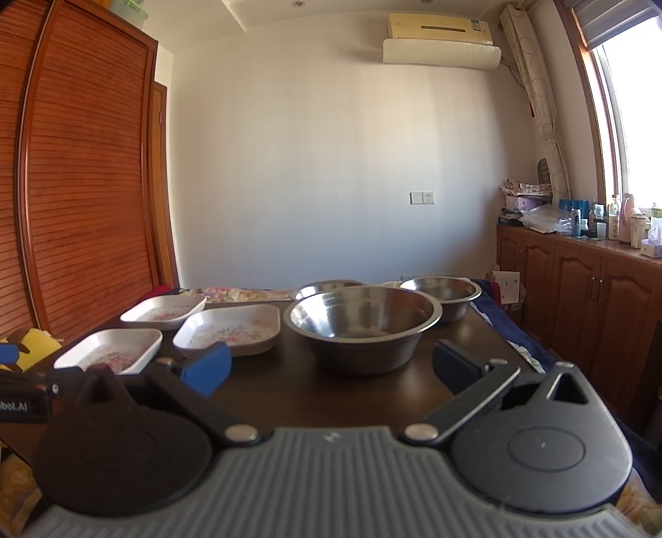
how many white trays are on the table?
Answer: three
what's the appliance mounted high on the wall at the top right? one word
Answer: Air-conditioner
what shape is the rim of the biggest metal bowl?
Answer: round
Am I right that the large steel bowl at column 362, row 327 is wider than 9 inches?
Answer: nope
